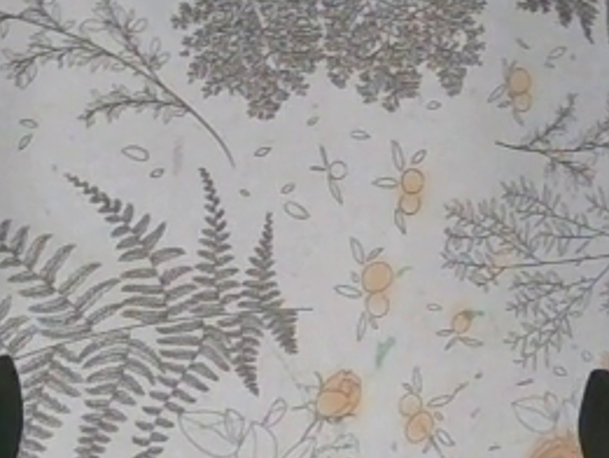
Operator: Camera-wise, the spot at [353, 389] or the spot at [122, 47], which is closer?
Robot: The spot at [122, 47] is nearer the lens.
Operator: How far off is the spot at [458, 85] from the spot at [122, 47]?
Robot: 12.7 cm or so.
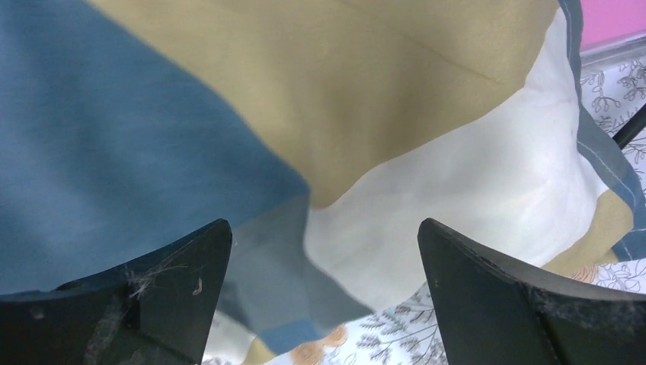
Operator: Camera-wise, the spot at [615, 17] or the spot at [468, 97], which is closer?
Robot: The spot at [468, 97] is nearer the lens.
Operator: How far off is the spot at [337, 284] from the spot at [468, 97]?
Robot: 12.4 cm or so.
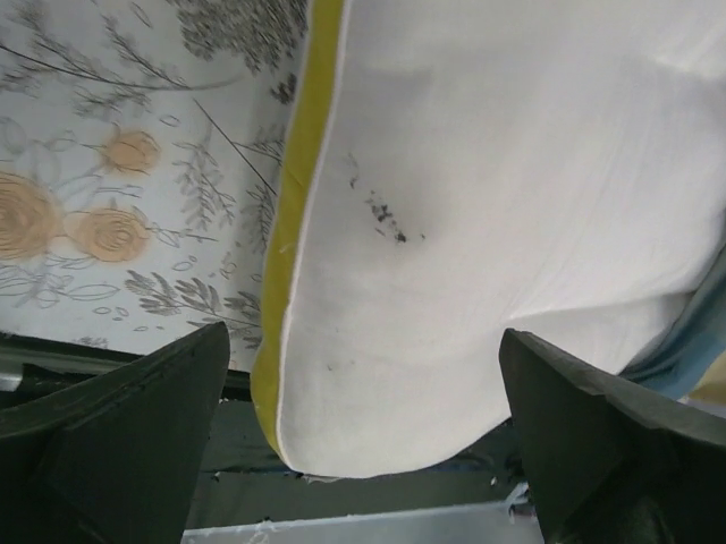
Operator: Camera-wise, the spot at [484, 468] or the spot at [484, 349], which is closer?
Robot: The spot at [484, 349] is nearer the lens.
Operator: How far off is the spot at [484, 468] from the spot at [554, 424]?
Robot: 44.5 cm or so.
